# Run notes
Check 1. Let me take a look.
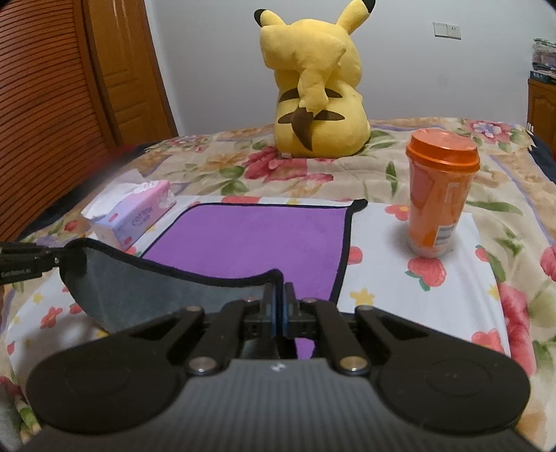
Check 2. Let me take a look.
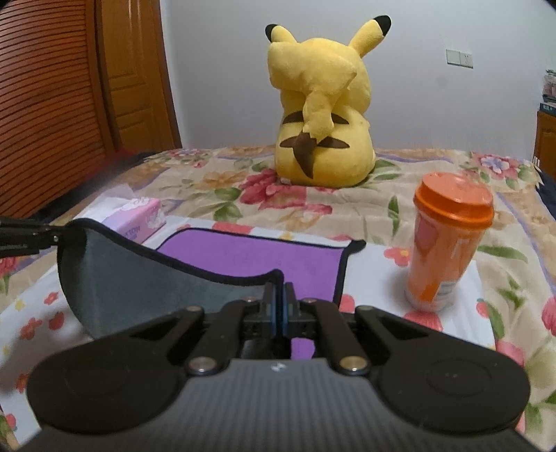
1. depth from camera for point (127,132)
136.9 cm
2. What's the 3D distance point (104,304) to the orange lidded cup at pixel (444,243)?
30.7 cm
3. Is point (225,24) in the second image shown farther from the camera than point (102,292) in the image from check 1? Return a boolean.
True
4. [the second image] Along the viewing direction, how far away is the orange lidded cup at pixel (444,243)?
18.8 cm
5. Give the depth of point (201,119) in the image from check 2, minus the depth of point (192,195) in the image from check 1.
117.4 cm
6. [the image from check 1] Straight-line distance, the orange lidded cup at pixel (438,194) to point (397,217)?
12.5 cm
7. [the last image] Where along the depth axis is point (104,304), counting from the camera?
18.8 cm
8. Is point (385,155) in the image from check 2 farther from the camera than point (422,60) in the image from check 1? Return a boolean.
False
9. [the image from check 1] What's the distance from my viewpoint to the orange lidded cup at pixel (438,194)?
21.6 cm
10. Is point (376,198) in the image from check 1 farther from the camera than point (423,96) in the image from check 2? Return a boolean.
False
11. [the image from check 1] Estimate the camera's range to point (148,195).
41.9 cm
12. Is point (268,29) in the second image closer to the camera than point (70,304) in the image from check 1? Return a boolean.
False
